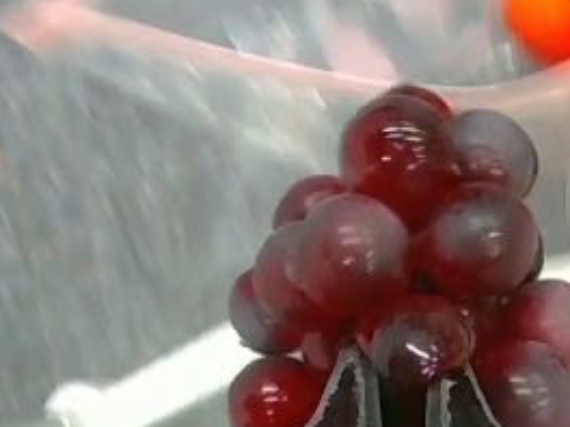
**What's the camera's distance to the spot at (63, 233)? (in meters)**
Approximately 0.61 m.

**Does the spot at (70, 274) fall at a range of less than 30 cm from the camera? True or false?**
False.

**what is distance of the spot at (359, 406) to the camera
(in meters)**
Around 0.11 m.

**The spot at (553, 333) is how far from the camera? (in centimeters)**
15 cm.

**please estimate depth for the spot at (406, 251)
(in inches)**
Around 6 in.

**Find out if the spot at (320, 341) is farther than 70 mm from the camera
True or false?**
True.

